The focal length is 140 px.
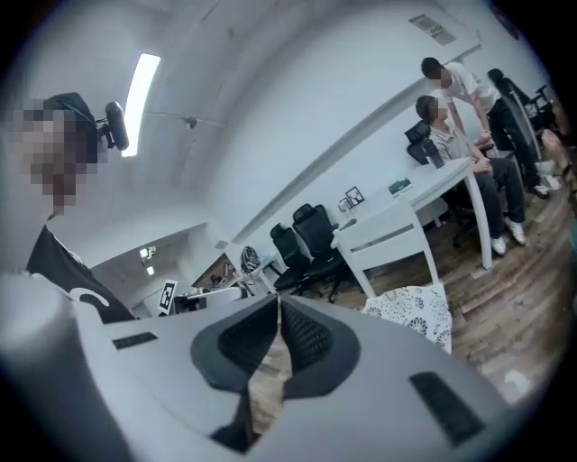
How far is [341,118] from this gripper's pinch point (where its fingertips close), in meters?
1.960

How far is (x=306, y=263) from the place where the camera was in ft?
6.606

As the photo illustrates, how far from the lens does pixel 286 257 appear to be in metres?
2.111

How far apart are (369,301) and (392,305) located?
5.28 inches

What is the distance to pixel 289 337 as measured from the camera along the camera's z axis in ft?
0.286

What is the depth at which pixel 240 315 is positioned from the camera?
0.223 feet

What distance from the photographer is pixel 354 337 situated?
0.048 metres

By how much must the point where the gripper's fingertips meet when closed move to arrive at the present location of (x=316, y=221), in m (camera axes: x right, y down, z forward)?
(0.393, -0.164, 1.719)

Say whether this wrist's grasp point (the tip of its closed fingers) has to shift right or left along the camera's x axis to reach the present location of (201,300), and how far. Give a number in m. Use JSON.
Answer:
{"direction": "left", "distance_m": 0.136}

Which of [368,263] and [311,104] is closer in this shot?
[368,263]

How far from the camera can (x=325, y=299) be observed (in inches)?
63.19

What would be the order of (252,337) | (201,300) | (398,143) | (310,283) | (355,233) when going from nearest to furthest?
(252,337) → (201,300) → (355,233) → (398,143) → (310,283)

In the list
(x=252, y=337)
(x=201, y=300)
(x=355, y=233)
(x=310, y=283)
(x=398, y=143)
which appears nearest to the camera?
(x=252, y=337)

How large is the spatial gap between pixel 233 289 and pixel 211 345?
0.567ft

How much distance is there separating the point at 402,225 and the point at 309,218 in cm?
143.9

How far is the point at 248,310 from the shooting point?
7.4cm

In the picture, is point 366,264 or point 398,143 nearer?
point 366,264

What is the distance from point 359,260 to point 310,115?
6.050 feet

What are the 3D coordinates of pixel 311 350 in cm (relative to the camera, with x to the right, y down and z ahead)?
(1.3, 7.1, 6.4)

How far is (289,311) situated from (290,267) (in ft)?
7.034

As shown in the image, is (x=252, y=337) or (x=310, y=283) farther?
(x=310, y=283)

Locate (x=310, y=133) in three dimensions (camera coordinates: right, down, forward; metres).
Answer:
(0.288, -1.260, 1.550)

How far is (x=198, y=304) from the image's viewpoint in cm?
18.5

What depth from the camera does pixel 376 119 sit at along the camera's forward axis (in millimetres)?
1157

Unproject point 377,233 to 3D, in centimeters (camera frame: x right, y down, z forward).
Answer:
(36.7, 1.5, 50.6)

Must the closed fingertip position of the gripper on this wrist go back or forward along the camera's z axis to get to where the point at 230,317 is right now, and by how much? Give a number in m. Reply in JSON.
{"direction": "back", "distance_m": 0.042}

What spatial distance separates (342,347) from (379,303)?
0.709 metres
